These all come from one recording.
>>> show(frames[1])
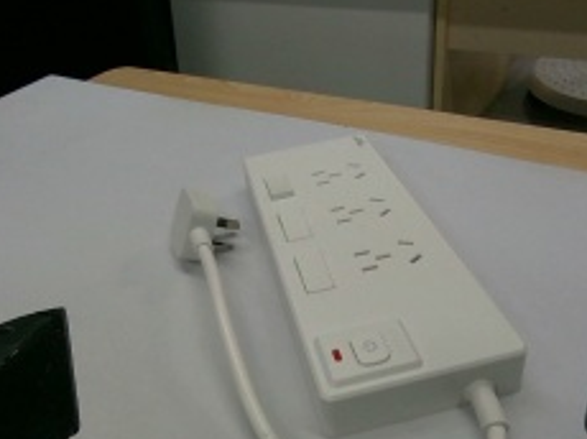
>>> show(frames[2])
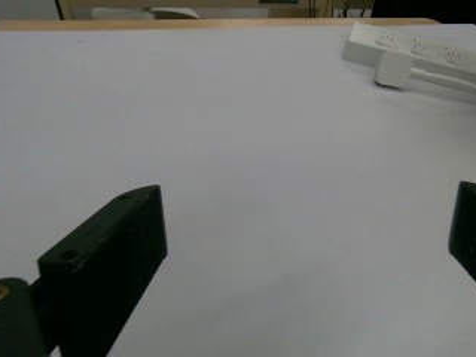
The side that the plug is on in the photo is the right.
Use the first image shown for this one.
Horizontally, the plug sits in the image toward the left.
